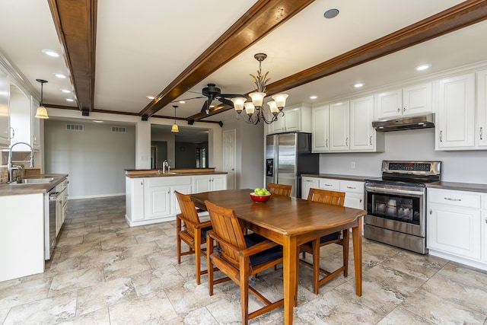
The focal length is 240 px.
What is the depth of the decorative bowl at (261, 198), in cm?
250.4
